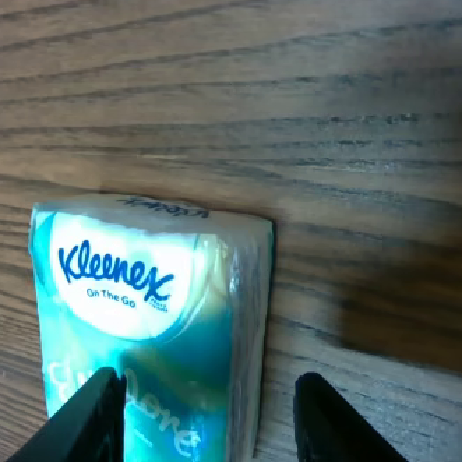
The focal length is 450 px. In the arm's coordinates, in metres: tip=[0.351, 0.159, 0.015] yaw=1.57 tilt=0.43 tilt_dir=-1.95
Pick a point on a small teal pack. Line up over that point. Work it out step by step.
Small teal pack: at (152, 267)
Going straight down, the gripper lands at: (221, 394)
Gap right in the image ≈ -0.014 m
Gap up in the image ≈ 0.028 m
Image right, in the arm's axes = (cos(yaw), sin(yaw)) = (cos(1.57), sin(1.57)) = (0.001, 1.000)
Image up, in the arm's axes = (-sin(yaw), cos(yaw)) = (-1.000, 0.001)
Move = gap right × image right + gap up × image up = -0.014 × (0.001, 1.000) + 0.028 × (-1.000, 0.001) = (-0.028, -0.014) m
Target = tip + move = (0.351, 0.159) + (-0.028, -0.014) = (0.323, 0.145) m
Distance to move = √((-0.028)² + (-0.014)²) = 0.031 m
Lined up before the move (within 0.02 m)? 0.031 ≥ 0.02, so no
